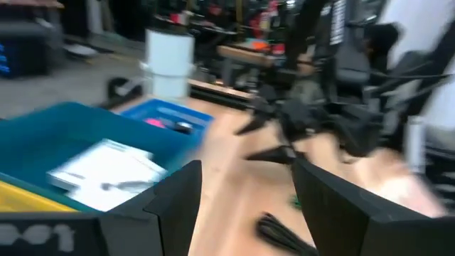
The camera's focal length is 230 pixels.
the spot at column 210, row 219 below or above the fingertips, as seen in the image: below
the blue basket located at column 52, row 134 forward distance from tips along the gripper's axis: 27.4 cm
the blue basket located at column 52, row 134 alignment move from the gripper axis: left: 31.9 cm, down: 8.6 cm
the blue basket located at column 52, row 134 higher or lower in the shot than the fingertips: higher
